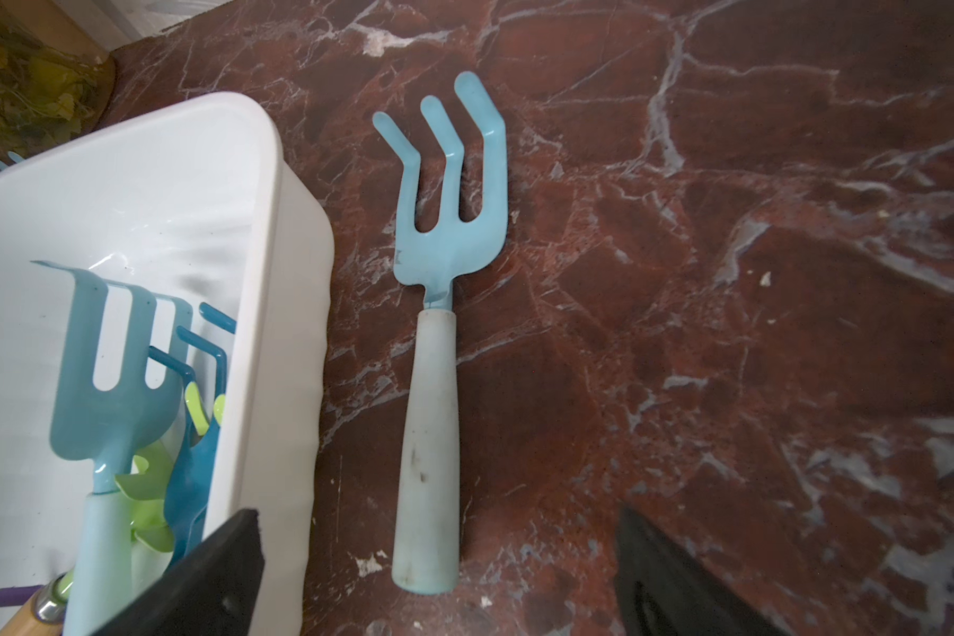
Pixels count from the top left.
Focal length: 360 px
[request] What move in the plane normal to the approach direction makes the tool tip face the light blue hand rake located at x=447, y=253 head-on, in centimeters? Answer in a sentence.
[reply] To point right at the light blue hand rake located at x=447, y=253, I need to shift 0.5 cm to the right and 3.7 cm up.
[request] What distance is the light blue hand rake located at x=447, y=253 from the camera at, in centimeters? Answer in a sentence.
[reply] The distance between the lens and the light blue hand rake located at x=447, y=253 is 17.6 cm.
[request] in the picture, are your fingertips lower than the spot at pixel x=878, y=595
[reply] No.
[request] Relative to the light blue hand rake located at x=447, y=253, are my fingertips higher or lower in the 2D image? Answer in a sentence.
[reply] In the 2D image, the fingertips appear lower than the light blue hand rake located at x=447, y=253.
